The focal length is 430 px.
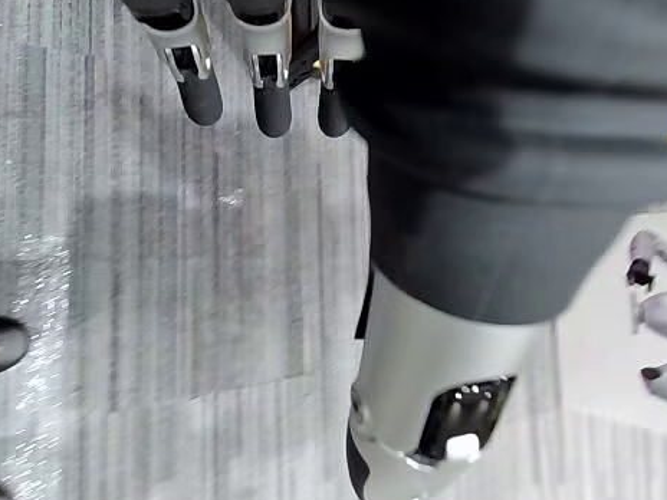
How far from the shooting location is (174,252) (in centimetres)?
60.7

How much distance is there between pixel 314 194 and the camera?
0.735 metres

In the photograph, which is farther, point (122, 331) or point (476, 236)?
point (122, 331)

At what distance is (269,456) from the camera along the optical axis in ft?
2.212

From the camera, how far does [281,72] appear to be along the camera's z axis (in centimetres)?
15.2

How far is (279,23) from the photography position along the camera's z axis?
121mm

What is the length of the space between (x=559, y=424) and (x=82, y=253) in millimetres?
1119

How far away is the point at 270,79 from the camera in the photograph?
157 millimetres

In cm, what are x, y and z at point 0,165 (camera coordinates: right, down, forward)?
(-40.0, -10.2, 51.0)

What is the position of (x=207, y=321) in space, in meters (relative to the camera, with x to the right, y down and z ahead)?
(-0.183, 0.102, 0.629)

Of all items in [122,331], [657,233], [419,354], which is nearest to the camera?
[419,354]

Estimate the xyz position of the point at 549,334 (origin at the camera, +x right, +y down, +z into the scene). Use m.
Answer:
(0.531, 0.204, 1.082)

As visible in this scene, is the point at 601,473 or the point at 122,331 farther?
the point at 601,473

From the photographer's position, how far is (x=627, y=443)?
1.287 m

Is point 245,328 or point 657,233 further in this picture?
point 657,233

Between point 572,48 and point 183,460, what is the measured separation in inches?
27.03

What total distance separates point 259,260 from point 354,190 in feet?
0.745

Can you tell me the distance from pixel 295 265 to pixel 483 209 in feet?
2.136

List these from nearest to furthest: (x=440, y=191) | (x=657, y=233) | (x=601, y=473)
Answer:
(x=440, y=191) < (x=657, y=233) < (x=601, y=473)

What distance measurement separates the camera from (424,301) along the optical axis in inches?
3.17

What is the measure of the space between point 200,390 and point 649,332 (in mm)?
877

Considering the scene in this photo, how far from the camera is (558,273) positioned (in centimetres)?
7.0

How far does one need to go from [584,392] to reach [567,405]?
6.0cm
